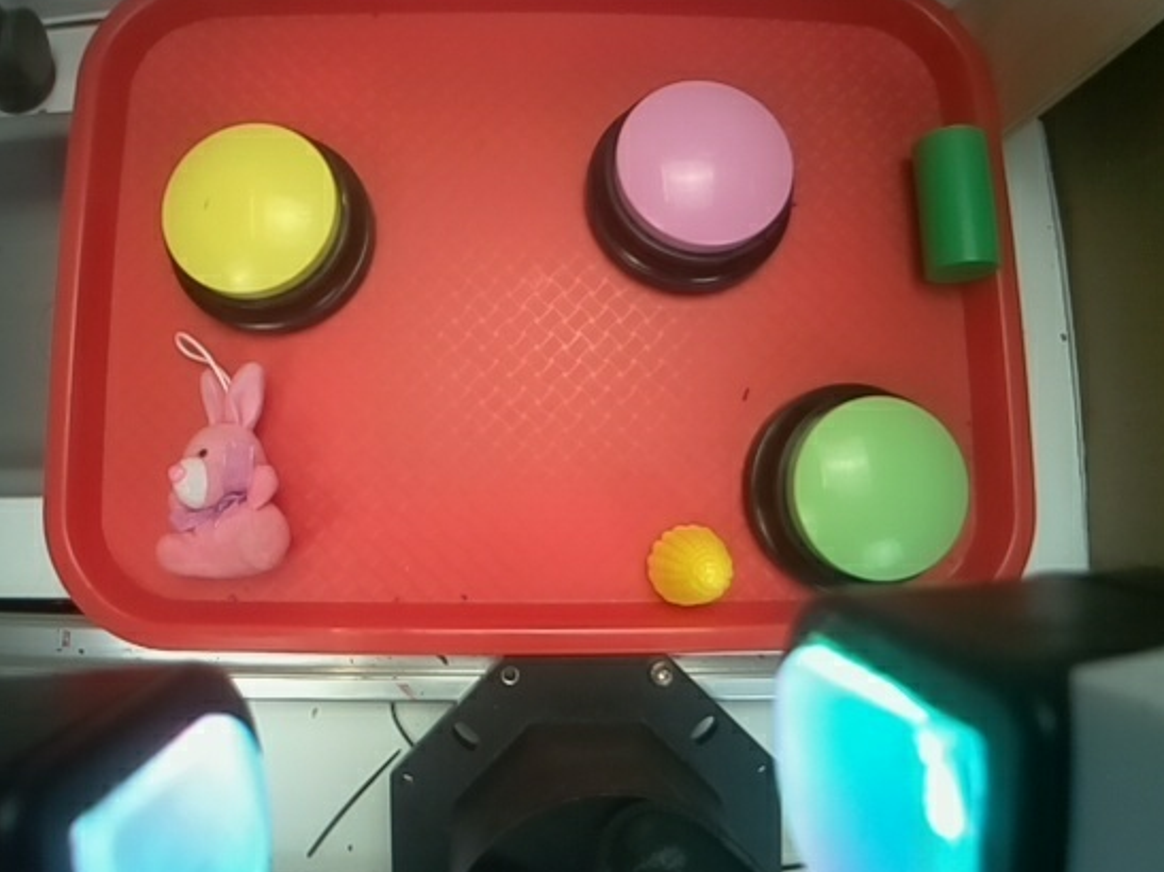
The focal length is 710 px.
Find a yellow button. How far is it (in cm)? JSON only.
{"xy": [252, 198], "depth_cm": 26.7}
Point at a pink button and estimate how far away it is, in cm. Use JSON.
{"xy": [701, 156], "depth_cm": 27.6}
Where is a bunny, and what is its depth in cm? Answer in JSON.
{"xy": [228, 524], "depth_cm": 26.8}
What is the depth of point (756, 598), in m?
0.295
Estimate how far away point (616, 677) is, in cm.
27.6
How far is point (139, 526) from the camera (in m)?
0.294
